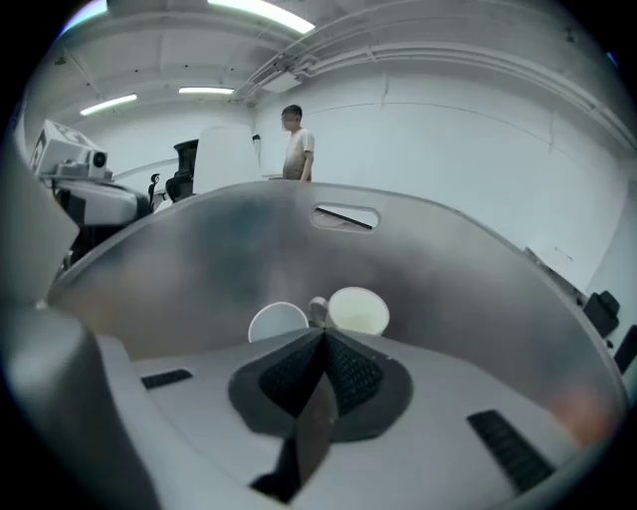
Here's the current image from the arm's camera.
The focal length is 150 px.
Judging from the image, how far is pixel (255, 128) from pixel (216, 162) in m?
5.36 m

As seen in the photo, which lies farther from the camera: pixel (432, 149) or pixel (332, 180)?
Pixel (332, 180)

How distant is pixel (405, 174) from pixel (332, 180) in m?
1.35 m

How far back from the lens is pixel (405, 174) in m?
1.89 m

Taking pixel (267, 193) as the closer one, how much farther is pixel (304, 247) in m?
0.04 m

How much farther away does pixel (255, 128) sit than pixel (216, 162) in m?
3.33 m

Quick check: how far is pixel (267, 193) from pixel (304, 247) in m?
0.08 m

